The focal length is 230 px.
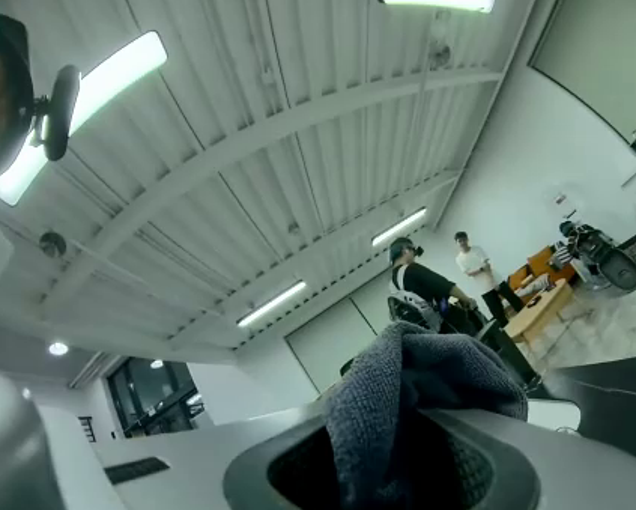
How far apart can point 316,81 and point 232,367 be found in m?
5.075

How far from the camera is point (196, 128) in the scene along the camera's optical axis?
156.1cm

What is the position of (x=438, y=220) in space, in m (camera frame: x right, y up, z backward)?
(2.745, 0.879, -4.792)

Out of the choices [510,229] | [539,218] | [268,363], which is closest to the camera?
[539,218]

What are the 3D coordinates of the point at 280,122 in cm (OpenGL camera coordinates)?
(-32.8, 102.7, -173.1)

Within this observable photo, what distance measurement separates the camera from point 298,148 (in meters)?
2.114

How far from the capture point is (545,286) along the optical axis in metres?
2.104

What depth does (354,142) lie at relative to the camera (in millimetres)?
2358

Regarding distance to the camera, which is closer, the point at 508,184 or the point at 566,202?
the point at 566,202

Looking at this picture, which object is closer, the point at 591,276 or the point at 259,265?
the point at 591,276

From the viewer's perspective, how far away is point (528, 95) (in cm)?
188.2

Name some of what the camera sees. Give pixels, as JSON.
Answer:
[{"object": "cloth", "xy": [385, 408]}]

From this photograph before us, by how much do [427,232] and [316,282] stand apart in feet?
9.338

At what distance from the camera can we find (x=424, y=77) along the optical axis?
177.6 centimetres

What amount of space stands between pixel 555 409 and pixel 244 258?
3.049 metres

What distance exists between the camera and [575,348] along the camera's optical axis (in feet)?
3.272

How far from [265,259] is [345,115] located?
2.010 m

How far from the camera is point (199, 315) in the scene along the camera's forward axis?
3239 mm
